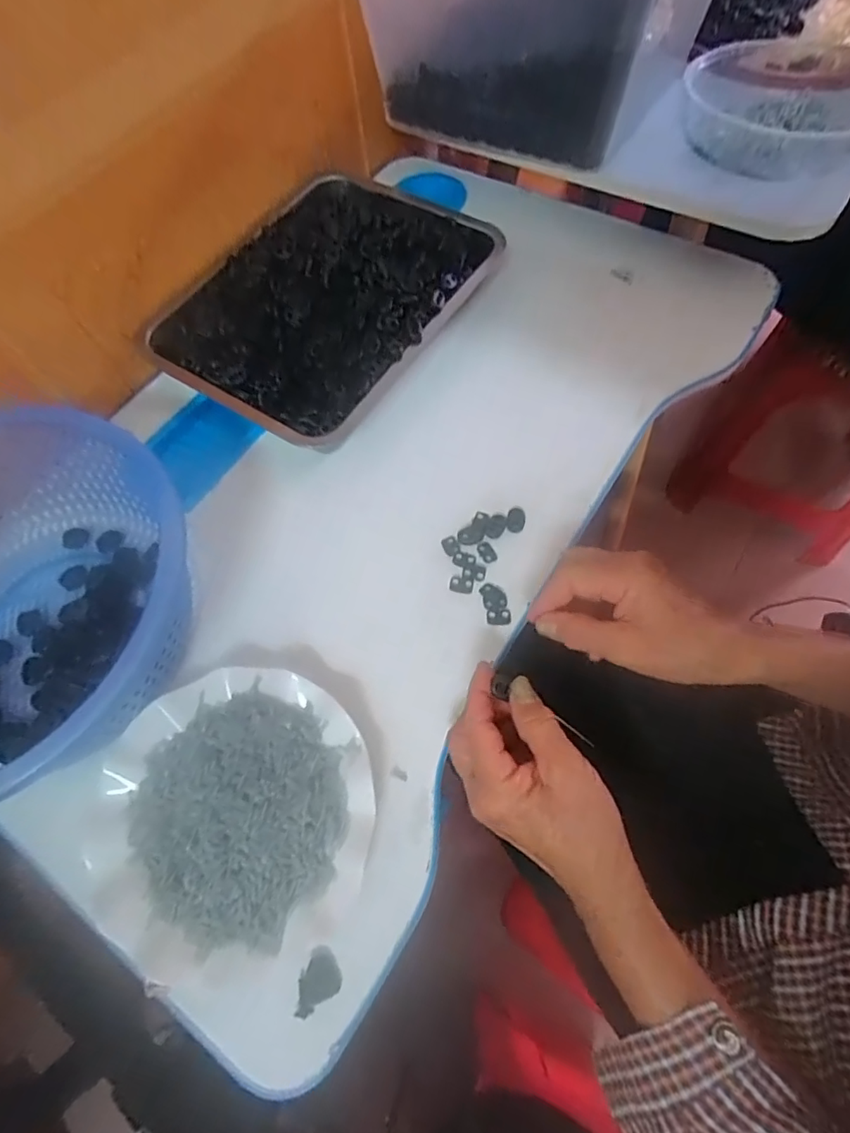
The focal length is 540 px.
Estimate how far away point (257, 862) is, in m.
0.332
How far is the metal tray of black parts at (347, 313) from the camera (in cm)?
51.4
